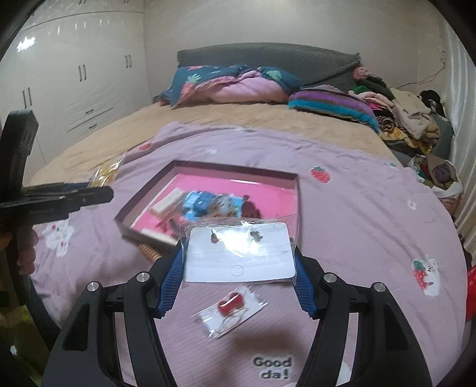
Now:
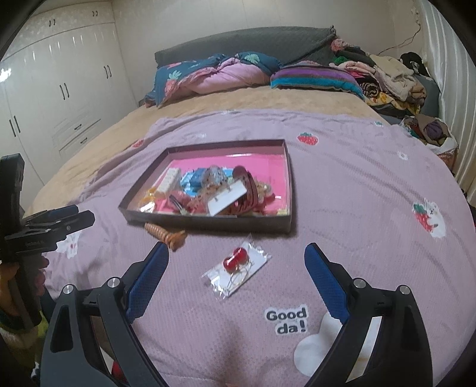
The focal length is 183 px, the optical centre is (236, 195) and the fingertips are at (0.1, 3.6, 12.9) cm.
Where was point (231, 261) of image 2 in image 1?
[226, 305]
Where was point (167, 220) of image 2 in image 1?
[164, 246]
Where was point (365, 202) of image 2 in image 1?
[368, 254]
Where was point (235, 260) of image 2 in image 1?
[230, 305]
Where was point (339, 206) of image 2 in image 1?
[343, 256]
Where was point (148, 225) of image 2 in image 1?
[143, 247]
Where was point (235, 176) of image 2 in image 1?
[243, 210]
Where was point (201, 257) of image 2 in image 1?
[196, 295]
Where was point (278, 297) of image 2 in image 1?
[267, 345]
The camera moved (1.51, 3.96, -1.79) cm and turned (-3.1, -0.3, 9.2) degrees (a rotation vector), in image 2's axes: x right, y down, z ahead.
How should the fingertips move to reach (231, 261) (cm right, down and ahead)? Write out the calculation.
In image 1: (226, 305)
Lens distortion: too large to triangulate
Depth ≈ 21.4 cm
Right of the camera ≈ -0.6 cm
Down from the camera ≈ 8.1 cm
From the fingertips = (right, down, depth) - fingertips = (-0.6, 8.1, 21.4) - (0.1, 3.6, 12.9) = (-0.7, 4.5, 8.5) cm
Would closing now pinch that exact spot? no
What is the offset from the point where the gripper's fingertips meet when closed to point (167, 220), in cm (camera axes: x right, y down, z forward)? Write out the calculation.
In image 1: (164, 246)
Lens distortion: too large to triangulate
Depth ≈ 27.3 cm
Right of the camera ≈ -10.9 cm
Down from the camera ≈ 3.9 cm
From the fingertips = (right, down, depth) - fingertips = (-10.9, 3.9, 27.3) - (0.1, 3.6, 12.9) = (-11.0, 0.3, 14.4) cm
Would closing now pinch that exact spot? no
